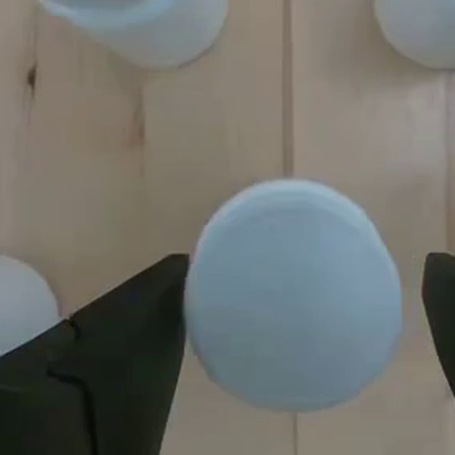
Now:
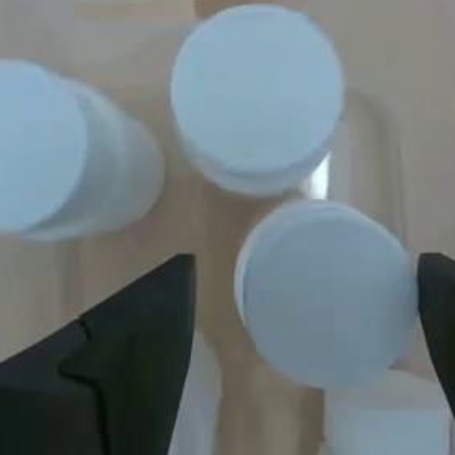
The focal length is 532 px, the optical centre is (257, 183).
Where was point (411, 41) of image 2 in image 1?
out of view
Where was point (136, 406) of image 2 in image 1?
on the gripper
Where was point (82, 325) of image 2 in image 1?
on the gripper
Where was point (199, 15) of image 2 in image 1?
out of view
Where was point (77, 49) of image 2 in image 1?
out of view
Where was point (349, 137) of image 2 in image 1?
out of view
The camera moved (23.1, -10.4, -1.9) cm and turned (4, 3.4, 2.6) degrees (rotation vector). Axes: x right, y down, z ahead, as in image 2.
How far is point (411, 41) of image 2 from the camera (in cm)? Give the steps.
Same point in image 1: out of view, so can't triangulate
Depth: about 18.5 cm
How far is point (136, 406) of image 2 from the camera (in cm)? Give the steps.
Same point in image 1: it moves with the camera, so can't triangulate
Depth: about 7.0 cm
